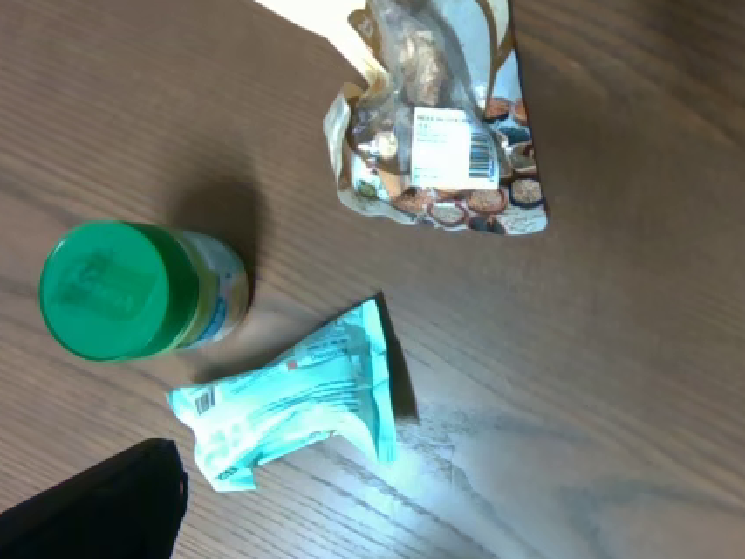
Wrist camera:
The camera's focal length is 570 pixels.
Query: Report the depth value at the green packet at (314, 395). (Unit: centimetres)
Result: 29
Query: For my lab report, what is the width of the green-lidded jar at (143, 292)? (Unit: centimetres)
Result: 6
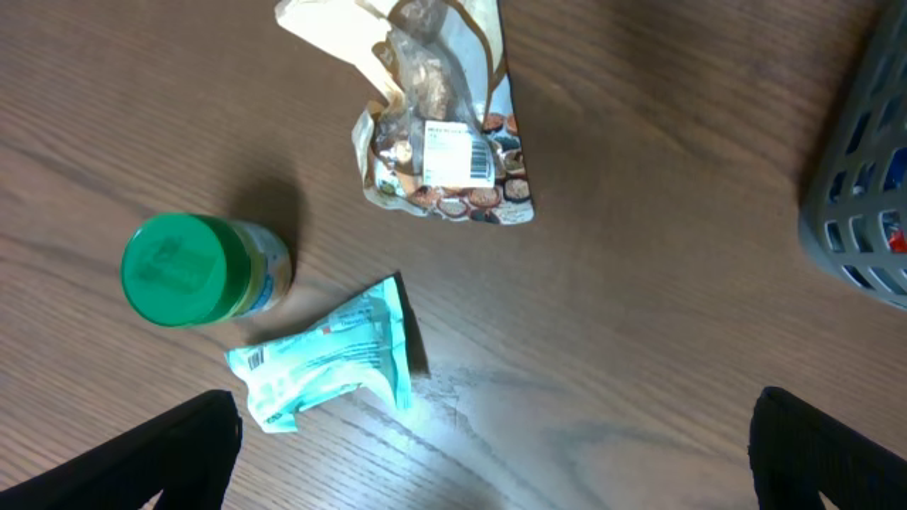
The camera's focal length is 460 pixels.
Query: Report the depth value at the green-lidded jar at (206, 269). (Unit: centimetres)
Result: 26
